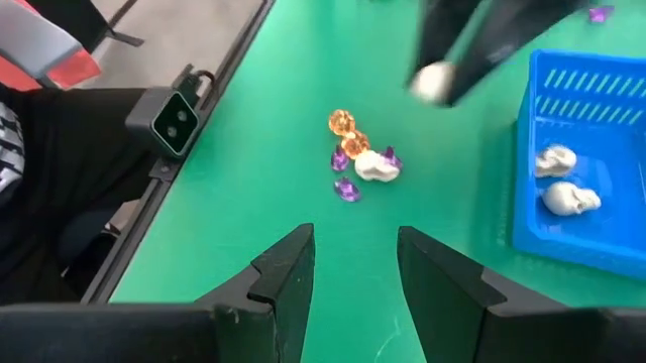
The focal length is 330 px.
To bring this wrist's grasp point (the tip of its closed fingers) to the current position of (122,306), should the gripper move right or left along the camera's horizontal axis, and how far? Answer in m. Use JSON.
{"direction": "left", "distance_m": 0.033}

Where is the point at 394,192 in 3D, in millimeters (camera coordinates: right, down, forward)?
(55, 7, 260)

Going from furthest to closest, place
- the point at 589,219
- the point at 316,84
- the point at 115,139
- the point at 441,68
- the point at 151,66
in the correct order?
the point at 151,66
the point at 115,139
the point at 316,84
the point at 589,219
the point at 441,68

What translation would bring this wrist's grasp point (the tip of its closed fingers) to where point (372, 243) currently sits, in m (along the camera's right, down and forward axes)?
(0.024, 0.026, 0.130)

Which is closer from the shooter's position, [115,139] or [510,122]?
[510,122]

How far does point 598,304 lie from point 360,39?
312 millimetres

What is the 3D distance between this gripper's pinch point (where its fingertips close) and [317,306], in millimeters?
129

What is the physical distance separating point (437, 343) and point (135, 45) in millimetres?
2205

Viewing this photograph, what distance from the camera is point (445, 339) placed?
7.2 cm

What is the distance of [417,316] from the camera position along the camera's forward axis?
0.088 m

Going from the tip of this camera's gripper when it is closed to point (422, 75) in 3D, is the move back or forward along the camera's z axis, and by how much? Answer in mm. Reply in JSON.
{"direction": "forward", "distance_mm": 86}

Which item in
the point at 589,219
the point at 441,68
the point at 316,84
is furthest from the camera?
the point at 316,84

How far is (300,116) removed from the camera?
311mm

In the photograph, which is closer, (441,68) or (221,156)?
(441,68)

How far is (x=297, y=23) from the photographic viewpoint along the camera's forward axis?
0.387 m

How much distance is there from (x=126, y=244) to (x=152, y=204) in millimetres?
38

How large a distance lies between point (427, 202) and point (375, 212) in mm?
41

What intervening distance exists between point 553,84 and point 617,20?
168 mm

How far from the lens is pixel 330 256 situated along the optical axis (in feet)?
0.778

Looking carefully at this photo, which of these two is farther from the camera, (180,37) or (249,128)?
(180,37)

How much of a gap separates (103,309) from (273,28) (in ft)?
1.334

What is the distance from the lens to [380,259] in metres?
0.233

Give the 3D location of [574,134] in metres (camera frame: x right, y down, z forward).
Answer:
(0.206, -0.040, 0.267)

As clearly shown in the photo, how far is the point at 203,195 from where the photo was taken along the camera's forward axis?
0.904 feet

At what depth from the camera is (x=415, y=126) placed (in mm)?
291

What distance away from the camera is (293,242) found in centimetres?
9.0

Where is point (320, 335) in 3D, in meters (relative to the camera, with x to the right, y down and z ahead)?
(-0.003, 0.099, 0.211)
